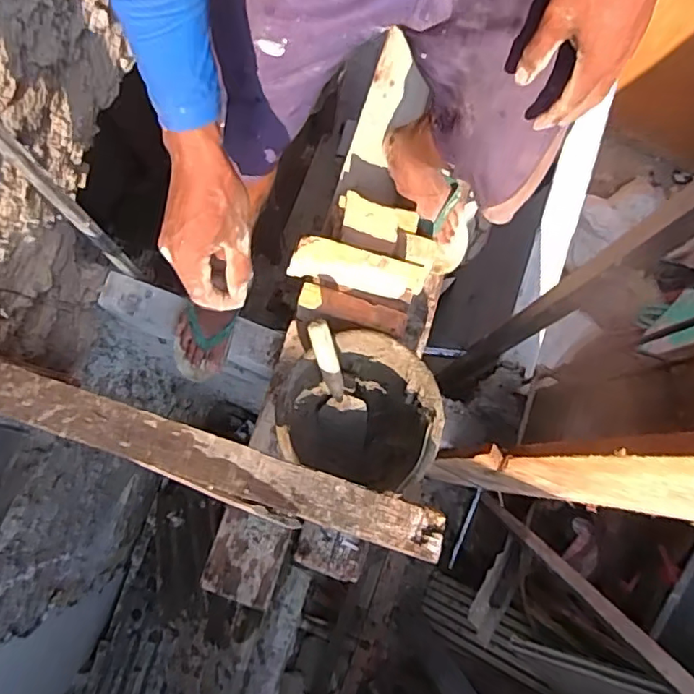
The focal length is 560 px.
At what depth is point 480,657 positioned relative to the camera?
2.315 metres

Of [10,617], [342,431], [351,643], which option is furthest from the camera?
[351,643]

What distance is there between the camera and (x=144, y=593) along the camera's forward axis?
208.9 cm

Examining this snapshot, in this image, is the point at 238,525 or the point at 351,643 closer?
the point at 238,525

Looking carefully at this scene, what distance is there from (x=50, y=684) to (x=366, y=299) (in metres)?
1.620

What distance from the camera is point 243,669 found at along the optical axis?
2107 millimetres

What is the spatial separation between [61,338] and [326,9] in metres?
0.781

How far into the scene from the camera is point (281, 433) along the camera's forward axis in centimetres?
81.4

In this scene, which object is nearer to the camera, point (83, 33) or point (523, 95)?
point (523, 95)

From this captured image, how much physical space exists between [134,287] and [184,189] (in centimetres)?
70.6

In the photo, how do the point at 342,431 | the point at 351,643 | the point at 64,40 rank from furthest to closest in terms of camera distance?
the point at 351,643 > the point at 342,431 > the point at 64,40

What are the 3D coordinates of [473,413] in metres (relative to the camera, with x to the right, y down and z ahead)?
(0.229, 0.120, 1.075)

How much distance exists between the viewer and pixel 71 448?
1244 millimetres

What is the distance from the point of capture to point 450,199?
1060 millimetres

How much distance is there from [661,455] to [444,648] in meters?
2.327

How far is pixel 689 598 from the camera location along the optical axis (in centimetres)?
196.0

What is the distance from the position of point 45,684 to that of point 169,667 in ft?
1.706

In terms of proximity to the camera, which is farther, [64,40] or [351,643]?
[351,643]

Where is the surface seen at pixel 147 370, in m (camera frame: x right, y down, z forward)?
(-0.581, 0.066, 1.584)

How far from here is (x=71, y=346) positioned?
1059 millimetres

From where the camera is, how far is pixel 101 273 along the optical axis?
42.51 inches

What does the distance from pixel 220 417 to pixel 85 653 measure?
1.132 meters

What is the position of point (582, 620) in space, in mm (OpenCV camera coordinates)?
(882, 1035, 2292)
